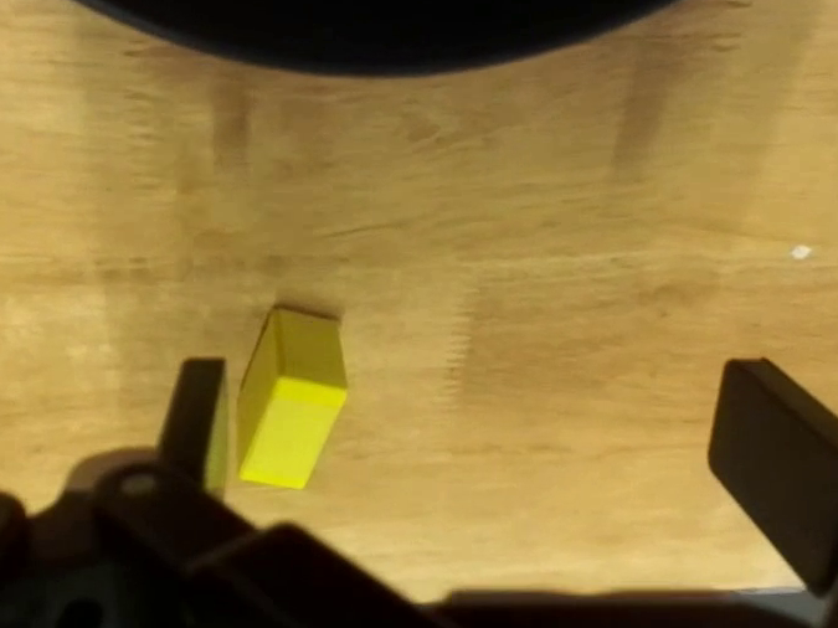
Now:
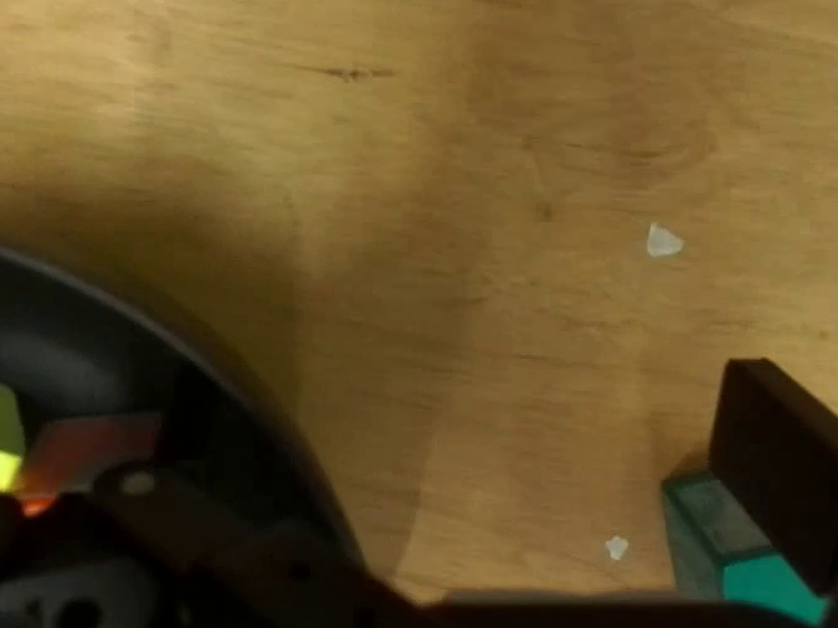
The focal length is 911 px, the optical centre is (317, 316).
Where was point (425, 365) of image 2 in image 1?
out of view
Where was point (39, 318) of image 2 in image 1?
out of view
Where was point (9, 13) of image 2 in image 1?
out of view
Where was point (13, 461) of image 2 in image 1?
out of view
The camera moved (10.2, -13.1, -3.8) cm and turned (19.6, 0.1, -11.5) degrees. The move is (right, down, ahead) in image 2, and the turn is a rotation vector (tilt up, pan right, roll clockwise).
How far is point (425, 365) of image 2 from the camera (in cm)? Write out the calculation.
In image 1: out of view, so can't triangulate
Depth by eye ≈ 19.8 cm
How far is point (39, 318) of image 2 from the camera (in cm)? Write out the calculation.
In image 1: out of view, so can't triangulate
Depth by eye ≈ 19.1 cm
